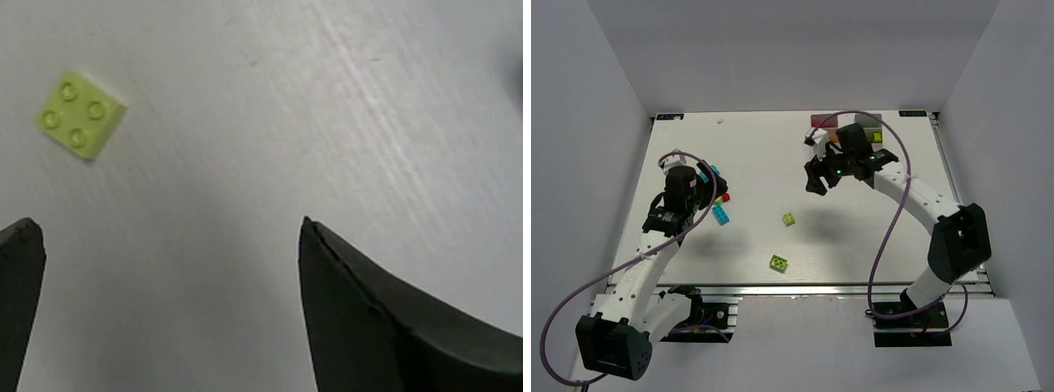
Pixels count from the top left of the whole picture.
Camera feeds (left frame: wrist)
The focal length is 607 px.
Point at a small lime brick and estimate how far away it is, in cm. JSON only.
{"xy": [82, 116], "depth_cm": 28.9}
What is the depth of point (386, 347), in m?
0.084
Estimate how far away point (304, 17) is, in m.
0.294
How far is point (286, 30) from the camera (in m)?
0.296
